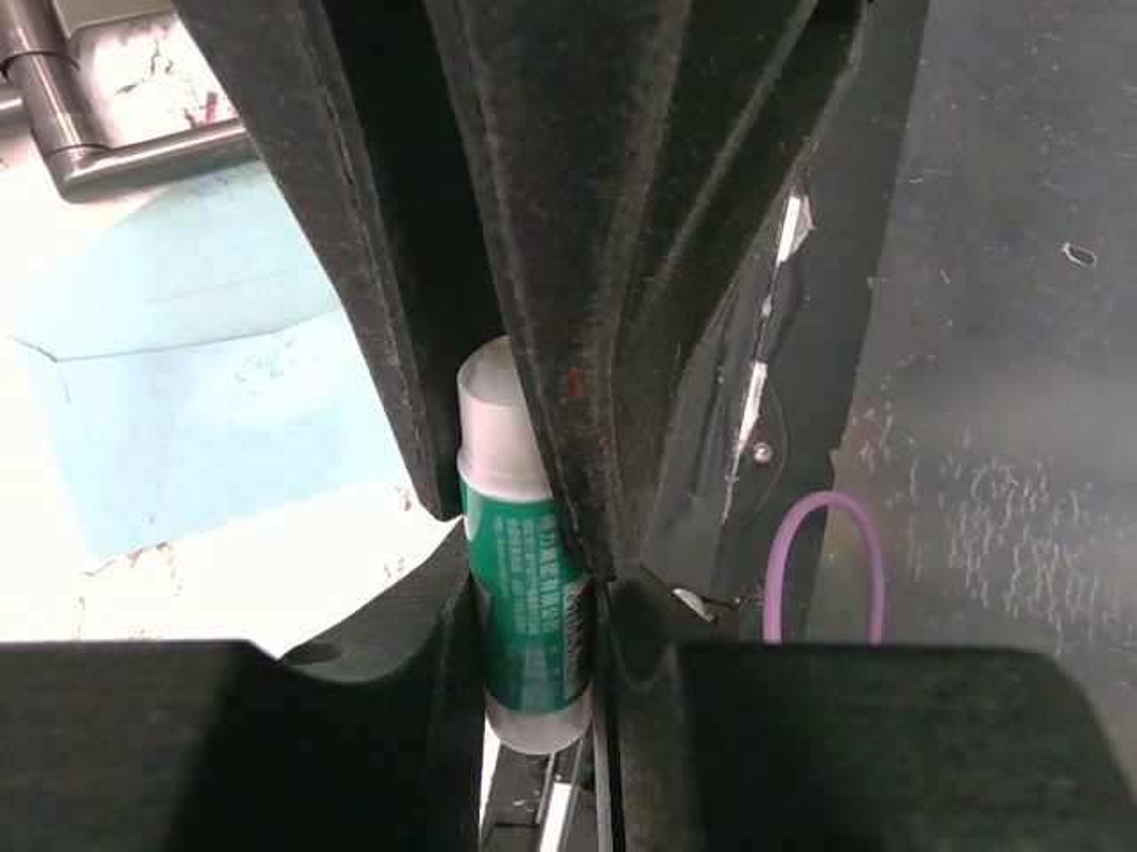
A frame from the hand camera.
- What's the depth to the glue stick at pixel column 535, row 595, in inches?
- 3.9 inches
- Could you tell me whether the glue stick at pixel column 535, row 595 would fit into a gap 1 inch wide?
- yes
